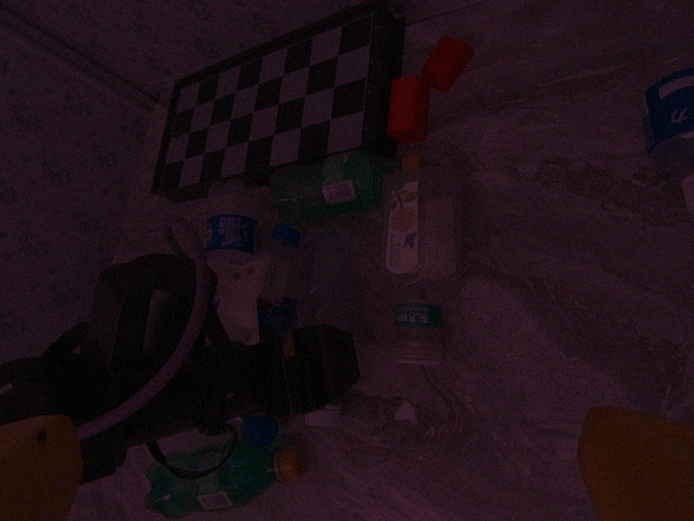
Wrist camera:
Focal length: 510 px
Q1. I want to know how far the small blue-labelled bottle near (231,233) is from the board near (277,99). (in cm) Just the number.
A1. 16.8

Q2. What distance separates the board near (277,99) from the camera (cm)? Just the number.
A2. 58.9

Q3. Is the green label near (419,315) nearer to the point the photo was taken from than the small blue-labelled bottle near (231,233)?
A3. yes

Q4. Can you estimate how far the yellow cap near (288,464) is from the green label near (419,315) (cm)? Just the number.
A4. 18.4

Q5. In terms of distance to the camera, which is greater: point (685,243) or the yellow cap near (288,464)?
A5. yellow cap near (288,464)

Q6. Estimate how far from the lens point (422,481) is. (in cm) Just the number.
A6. 42.2

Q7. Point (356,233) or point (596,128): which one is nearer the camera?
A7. point (596,128)

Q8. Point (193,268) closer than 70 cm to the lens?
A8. yes

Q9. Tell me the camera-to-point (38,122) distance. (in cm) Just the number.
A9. 73.0

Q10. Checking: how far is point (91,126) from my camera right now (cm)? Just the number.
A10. 80.0

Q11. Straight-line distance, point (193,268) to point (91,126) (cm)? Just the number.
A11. 60.6

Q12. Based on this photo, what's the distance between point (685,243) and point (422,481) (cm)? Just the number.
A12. 26.7

